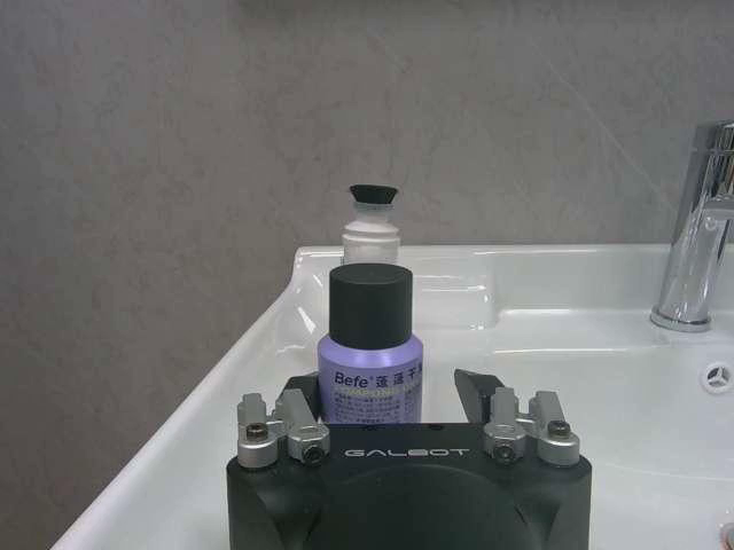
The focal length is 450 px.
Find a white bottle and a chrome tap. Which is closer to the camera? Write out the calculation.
White bottle: at (372, 236), depth ≈ 29.5 cm
Chrome tap: at (700, 229), depth ≈ 40.1 cm
Depths: 29.5 < 40.1
Closer to the camera: white bottle
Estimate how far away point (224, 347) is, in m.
0.564
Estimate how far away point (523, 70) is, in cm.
45.3
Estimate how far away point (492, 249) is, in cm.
48.8
